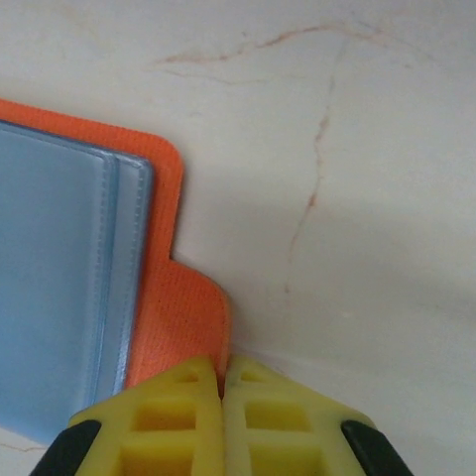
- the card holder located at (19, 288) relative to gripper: Left by 5.5 centimeters, then up by 1.3 centimeters, then forward by 1.9 centimeters.
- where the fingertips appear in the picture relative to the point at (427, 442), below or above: Above.
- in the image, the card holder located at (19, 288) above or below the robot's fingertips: Above.
